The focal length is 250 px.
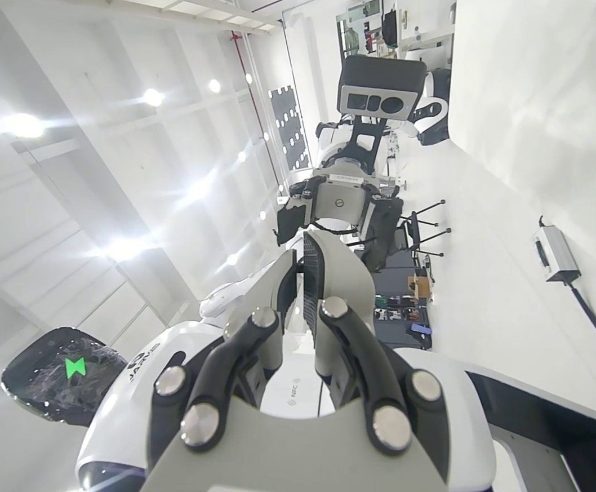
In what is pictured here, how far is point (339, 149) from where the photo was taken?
1.030 feet

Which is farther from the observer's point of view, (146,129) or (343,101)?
(146,129)

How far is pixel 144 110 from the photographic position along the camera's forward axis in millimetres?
4188

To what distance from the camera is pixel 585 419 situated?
373mm

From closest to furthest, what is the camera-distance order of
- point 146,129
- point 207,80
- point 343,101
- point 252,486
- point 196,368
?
point 252,486 < point 196,368 < point 343,101 < point 146,129 < point 207,80

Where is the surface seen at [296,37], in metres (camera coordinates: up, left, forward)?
(5.068, 0.032, 6.132)

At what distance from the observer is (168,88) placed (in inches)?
186.05

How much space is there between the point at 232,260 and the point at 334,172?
6.158 metres

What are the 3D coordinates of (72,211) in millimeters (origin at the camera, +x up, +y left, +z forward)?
(439, 2854, 3187)

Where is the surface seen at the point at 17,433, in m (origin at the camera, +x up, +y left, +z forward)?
(-1.882, 2.814, 2.492)

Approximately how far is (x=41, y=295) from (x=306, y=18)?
23.914 ft

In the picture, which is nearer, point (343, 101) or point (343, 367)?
point (343, 367)

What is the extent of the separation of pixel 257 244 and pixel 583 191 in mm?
6982

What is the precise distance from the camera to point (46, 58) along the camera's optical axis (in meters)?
2.944

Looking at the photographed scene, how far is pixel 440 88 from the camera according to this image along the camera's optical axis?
2.092m

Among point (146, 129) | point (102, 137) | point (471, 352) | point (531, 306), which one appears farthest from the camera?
point (146, 129)

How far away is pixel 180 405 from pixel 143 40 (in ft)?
20.140

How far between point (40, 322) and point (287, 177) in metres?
6.425

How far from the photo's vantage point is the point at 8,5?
2.544m

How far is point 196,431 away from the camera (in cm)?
6.3

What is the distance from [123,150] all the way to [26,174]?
1.384m

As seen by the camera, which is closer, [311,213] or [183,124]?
[311,213]

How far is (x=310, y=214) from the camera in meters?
0.283
